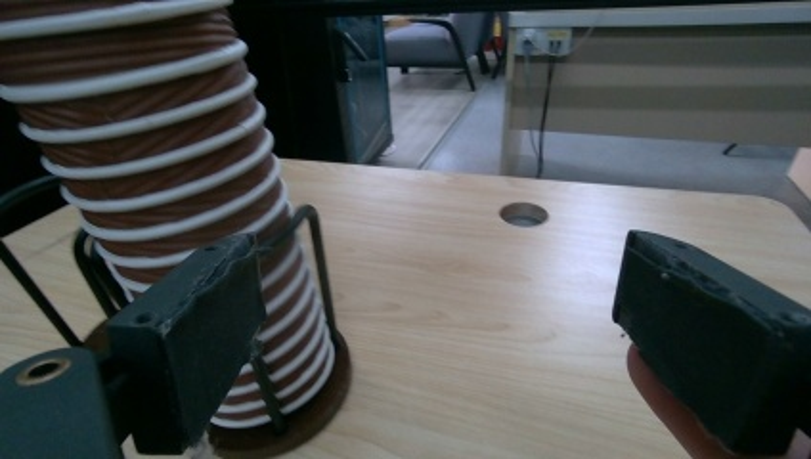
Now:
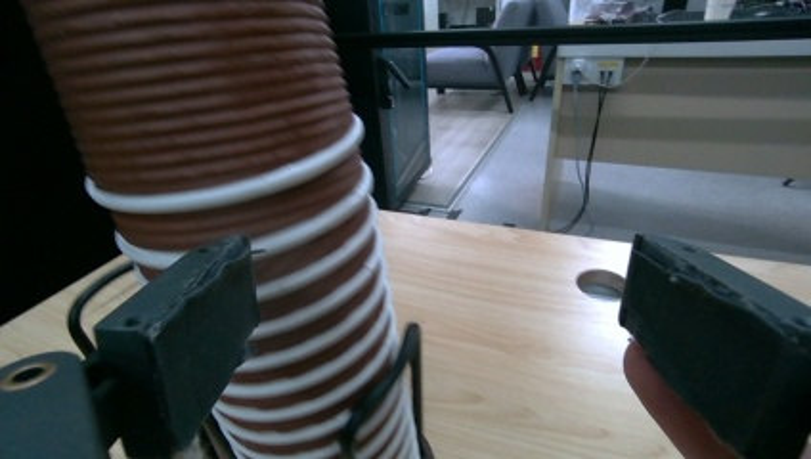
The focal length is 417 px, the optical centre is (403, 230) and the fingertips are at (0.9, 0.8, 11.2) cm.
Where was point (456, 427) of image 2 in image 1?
[373, 330]
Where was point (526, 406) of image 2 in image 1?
[439, 310]
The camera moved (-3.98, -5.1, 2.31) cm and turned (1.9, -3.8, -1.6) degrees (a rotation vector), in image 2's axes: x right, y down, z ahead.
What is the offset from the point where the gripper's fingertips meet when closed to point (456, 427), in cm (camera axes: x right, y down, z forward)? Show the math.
Same point in image 1: (373, 330)
Lens distortion: small
Corrected for the turn = (373, 330) rotated by (-1.9, 3.8, 1.6) degrees = (398, 344)
Disparity in y = 344 - 427 = -83 px
Pixels from centre = 344 - 230 = 114 px
Depth = (focal length * move down - pixels from centre * move ahead) / disparity = (417 * (-5.1) - 114 * 2.31) / (-83) = (-2126.7 - 263.34) / (-83) = -2390.04 / (-83) = 28.8 cm
Right of the camera = (x - centre x) * depth / focal length = (456 - 403) * 28.8 / 417 = 3.7 cm
Down from the camera = (y - centre y) * depth / focal length = (427 - 230) * 28.8 / 417 = 13.6 cm
Offset = (right, down, depth) - fingertips = (3.7, 13.6, 28.8) - (0.9, 0.8, 11.2) = (2.8, 12.8, 17.6) cm
Would the fingertips close on that exact spot? no
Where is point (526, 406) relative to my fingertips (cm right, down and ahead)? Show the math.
Same point in image 1: (439, 310)
Lens distortion: small
Corrected for the turn = (439, 310) rotated by (-1.9, 3.8, 1.6) degrees = (465, 327)
Disparity in y = 327 - 406 = -79 px
Pixels from centre = 327 - 230 = 97 px
Depth = (focal length * move down - pixels from centre * move ahead) / disparity = (417 * (-5.1) - 97 * 2.31) / (-79) = (-2126.7 - 224.07) / (-79) = -2350.77 / (-79) = 29.8 cm
Right of the camera ~ 8.9 cm
Down from the camera ~ 12.7 cm
Offset = (right, down, depth) - fingertips = (8.9, 12.7, 29.8) - (0.9, 0.8, 11.2) = (8.0, 11.9, 18.6) cm
Would the fingertips close on that exact spot? no
